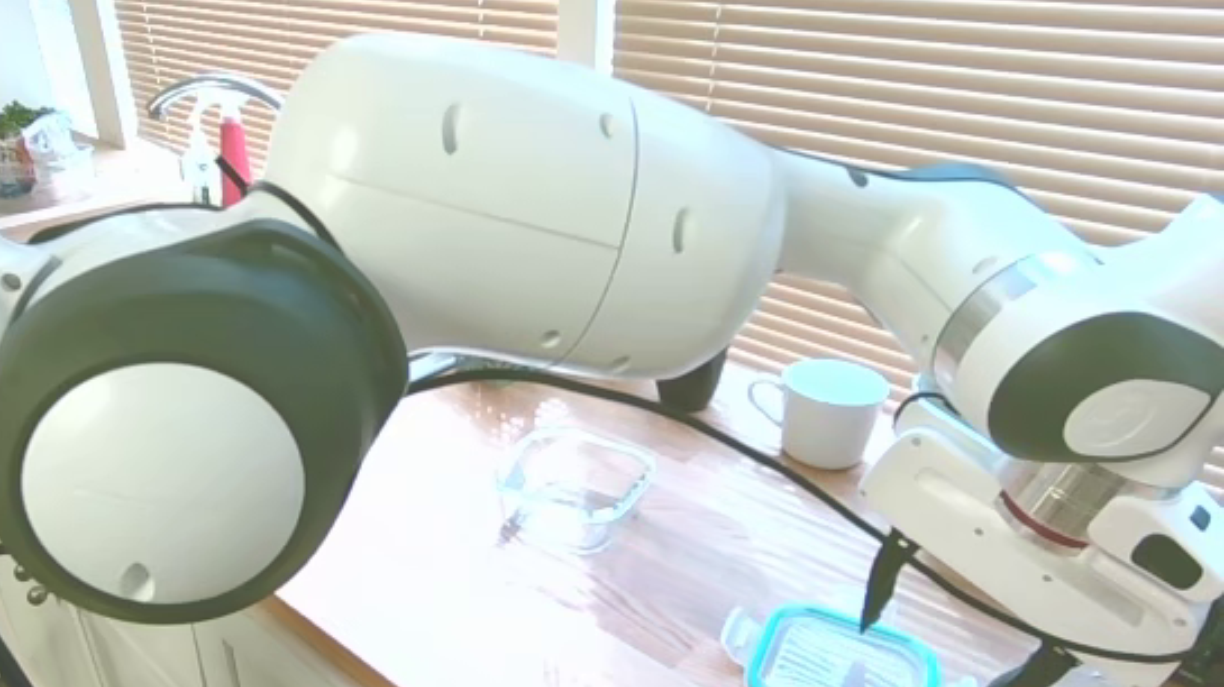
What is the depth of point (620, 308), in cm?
28.7
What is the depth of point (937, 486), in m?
0.55
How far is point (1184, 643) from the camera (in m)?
0.46
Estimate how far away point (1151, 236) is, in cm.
39.4
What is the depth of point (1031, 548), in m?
0.52
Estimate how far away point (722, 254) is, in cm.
29.0
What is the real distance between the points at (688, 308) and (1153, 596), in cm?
35.1
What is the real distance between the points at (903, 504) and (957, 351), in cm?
18.2
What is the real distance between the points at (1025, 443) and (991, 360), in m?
0.04
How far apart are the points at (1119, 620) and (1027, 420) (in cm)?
18.6
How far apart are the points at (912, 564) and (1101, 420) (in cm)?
22.0
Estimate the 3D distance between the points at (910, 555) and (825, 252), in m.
0.24
